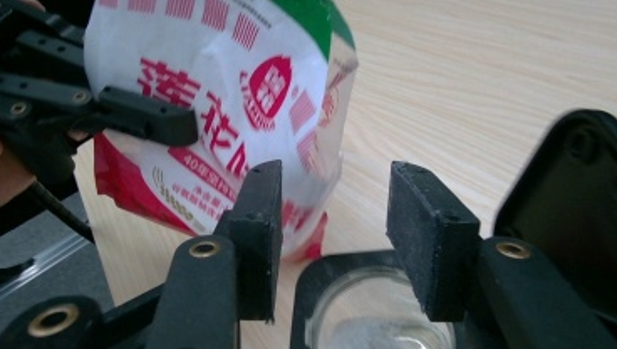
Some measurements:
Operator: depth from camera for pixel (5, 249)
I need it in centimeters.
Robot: 128.2 cm
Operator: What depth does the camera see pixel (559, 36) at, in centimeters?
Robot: 37.9 cm
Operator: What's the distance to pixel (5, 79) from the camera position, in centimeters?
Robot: 14.9 cm
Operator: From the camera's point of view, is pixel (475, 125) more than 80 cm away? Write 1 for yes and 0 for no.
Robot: 0
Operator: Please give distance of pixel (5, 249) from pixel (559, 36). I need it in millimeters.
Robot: 1669 mm
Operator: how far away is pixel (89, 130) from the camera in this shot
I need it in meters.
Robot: 0.160 m
